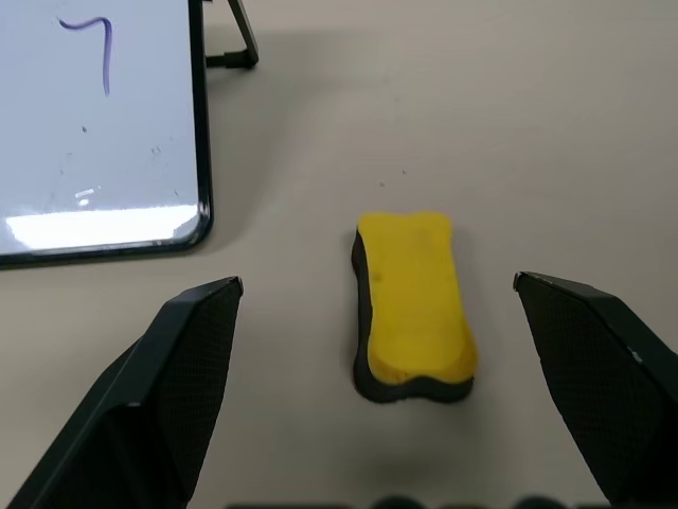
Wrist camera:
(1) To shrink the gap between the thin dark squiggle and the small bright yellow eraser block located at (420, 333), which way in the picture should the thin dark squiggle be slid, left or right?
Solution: Right
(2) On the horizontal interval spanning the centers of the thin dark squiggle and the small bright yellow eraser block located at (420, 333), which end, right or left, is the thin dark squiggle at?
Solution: Left
